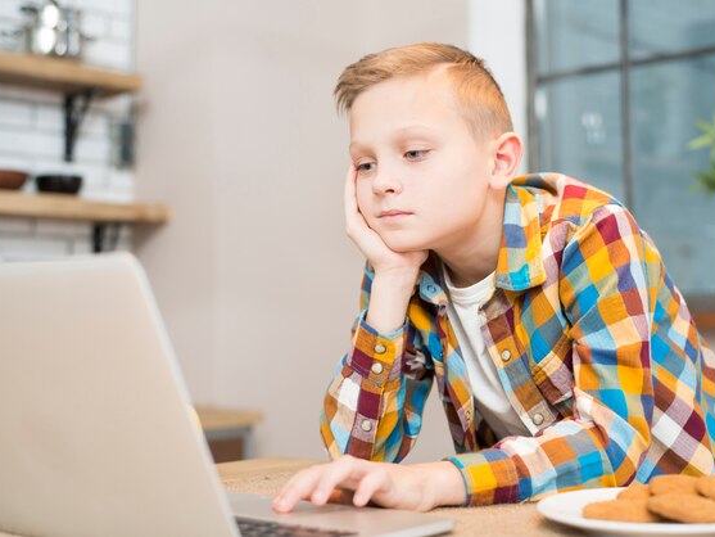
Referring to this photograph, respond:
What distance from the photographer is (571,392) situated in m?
1.30

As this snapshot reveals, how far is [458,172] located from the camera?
4.29 ft

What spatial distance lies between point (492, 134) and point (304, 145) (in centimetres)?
211

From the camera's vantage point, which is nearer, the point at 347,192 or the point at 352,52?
the point at 347,192

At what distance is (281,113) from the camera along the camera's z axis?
3.41 metres

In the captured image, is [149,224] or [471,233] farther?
[149,224]

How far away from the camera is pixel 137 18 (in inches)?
138

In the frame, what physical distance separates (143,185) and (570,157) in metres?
1.43

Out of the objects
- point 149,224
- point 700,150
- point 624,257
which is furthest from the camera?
point 149,224

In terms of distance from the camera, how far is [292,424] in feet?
11.1

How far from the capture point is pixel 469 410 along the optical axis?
1.40 m

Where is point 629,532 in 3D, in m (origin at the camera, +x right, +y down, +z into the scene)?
(0.21, 0.20, 0.78)

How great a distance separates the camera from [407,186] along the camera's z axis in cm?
127

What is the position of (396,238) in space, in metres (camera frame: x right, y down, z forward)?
(0.05, -0.04, 1.33)

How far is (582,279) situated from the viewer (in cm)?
125

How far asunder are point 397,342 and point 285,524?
525 millimetres

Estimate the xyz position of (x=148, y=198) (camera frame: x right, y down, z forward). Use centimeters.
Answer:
(-71, -24, 348)

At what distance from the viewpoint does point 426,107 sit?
50.8 inches

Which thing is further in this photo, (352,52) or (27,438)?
(352,52)

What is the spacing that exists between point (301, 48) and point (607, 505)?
9.30 feet

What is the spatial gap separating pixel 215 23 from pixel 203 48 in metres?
0.09

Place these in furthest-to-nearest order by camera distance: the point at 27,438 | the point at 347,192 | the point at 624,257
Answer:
the point at 347,192 → the point at 624,257 → the point at 27,438

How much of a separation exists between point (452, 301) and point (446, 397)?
142 millimetres
